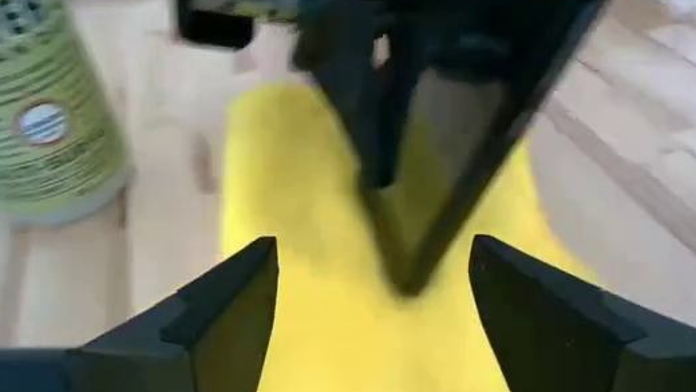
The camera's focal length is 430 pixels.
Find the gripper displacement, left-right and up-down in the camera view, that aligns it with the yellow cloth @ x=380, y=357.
Slide 7 millimetres to the right and 69 millimetres down.
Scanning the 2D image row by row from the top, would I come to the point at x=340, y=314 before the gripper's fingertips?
No.
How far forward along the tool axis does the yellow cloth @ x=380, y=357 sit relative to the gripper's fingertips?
About 39 millimetres, forward only.
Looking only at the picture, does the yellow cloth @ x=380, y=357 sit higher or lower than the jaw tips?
The yellow cloth @ x=380, y=357 is lower in the picture.
